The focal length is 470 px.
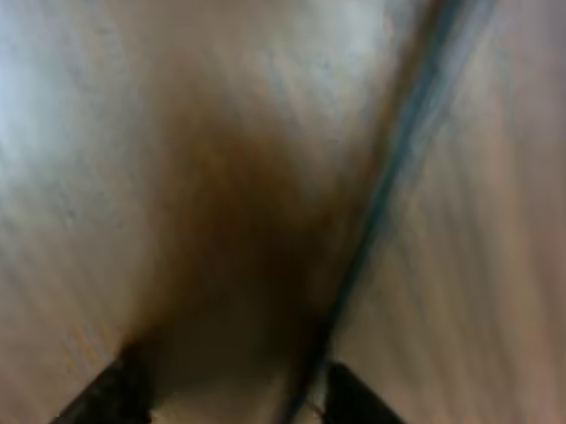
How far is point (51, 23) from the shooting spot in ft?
0.198

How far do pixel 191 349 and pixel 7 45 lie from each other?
6.0 centimetres

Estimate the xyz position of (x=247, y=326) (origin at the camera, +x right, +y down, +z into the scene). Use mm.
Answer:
(-7, 22, 88)

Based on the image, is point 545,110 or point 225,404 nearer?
point 545,110

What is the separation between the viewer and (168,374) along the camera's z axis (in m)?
0.090

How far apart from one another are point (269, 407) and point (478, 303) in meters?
0.047

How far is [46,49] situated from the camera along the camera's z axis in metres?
0.062

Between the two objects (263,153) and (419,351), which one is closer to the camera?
(263,153)

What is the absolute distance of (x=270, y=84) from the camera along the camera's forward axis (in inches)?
2.67

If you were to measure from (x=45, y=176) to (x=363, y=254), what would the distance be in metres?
0.054

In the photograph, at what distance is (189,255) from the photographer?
80mm

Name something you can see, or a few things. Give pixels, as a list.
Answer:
- thin cable (389, 172)

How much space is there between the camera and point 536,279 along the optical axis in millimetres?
91

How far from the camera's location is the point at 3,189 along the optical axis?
0.069 metres

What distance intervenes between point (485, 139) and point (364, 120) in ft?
0.065

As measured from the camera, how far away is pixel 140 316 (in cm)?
8.4

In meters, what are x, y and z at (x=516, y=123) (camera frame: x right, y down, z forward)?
(0.036, -0.014, 0.076)
